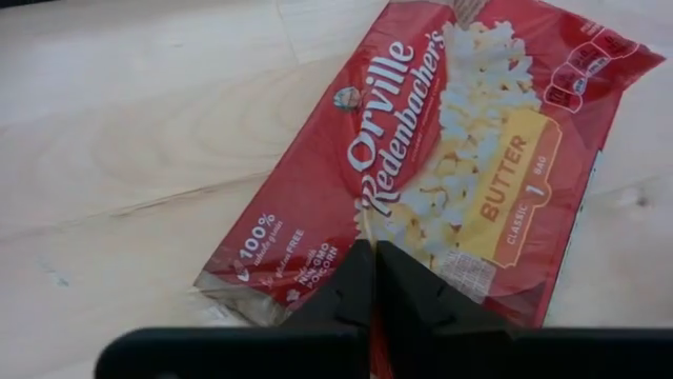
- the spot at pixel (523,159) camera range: 11.5 cm
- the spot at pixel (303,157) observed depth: 11.2 cm
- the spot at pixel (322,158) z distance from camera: 11.2 cm
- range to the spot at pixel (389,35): 12.3 cm
